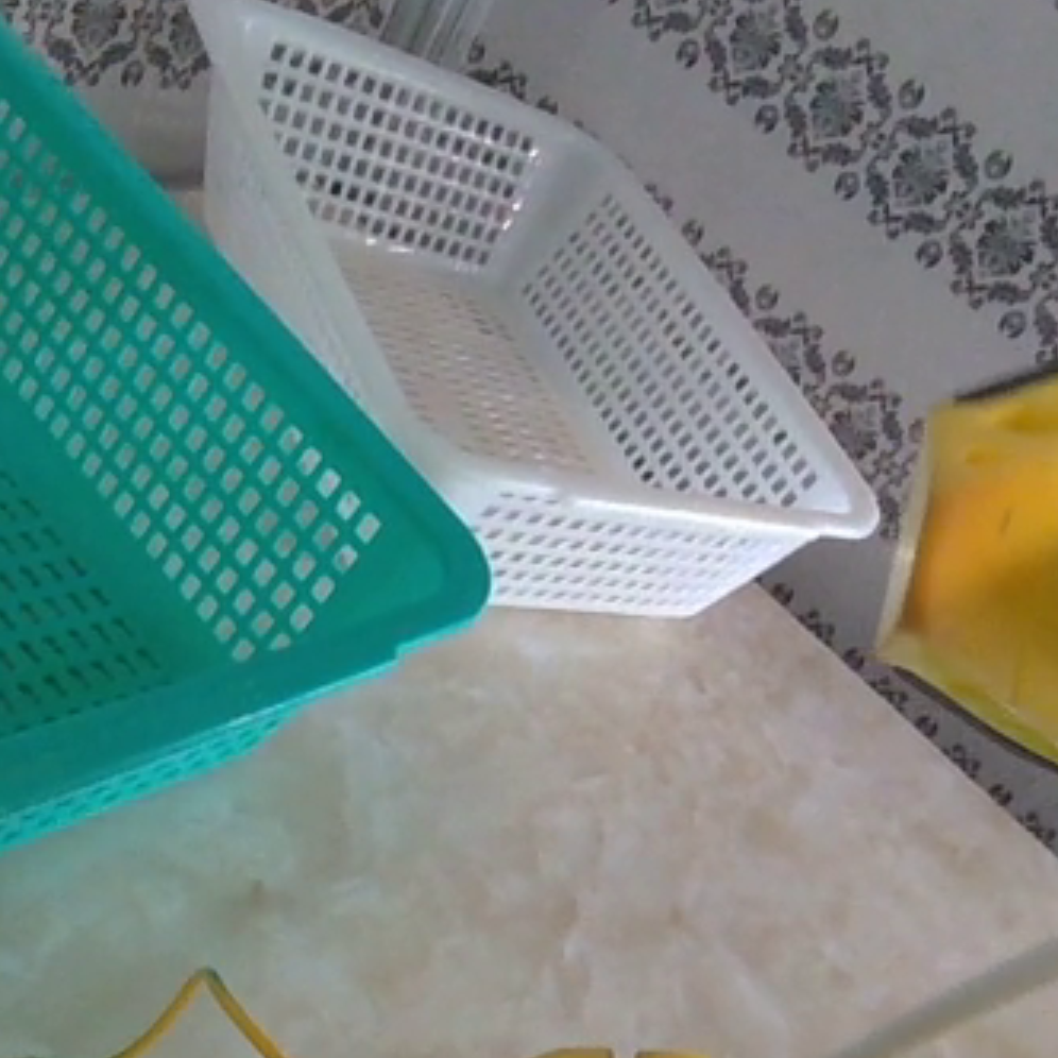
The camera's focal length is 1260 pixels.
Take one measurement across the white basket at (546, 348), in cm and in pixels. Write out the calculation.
Real size ≈ 36.5 cm
Edge pixels: (266, 5), (724, 593)
Size in pixels = √((724 − 266)² + (593 − 5)²) = 745 px
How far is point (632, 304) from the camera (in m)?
0.693
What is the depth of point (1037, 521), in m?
0.133
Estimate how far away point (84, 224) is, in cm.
44.3
